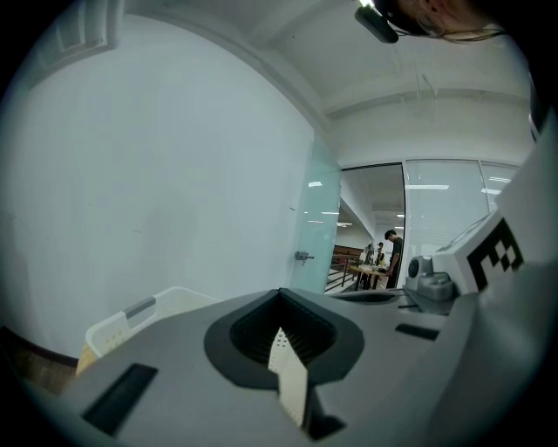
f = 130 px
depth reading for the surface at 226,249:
78.7 centimetres.
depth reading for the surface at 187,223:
61.8 centimetres.
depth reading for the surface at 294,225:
123.8 centimetres.
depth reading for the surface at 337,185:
171.2 centimetres.
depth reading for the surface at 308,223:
125.1 centimetres.
